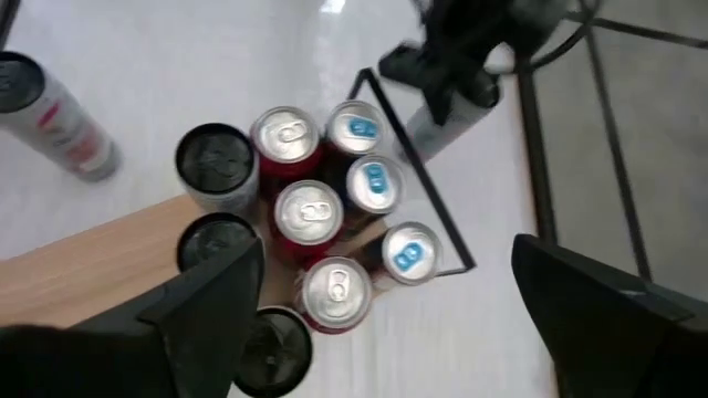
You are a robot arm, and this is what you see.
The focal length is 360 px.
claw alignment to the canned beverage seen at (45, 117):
0.264 metres to the left, 0.014 metres up
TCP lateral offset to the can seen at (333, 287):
0.025 metres to the left
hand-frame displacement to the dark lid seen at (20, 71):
0.273 metres to the left, 0.050 metres up, 0.207 metres forward
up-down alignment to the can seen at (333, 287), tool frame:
0.109 metres down
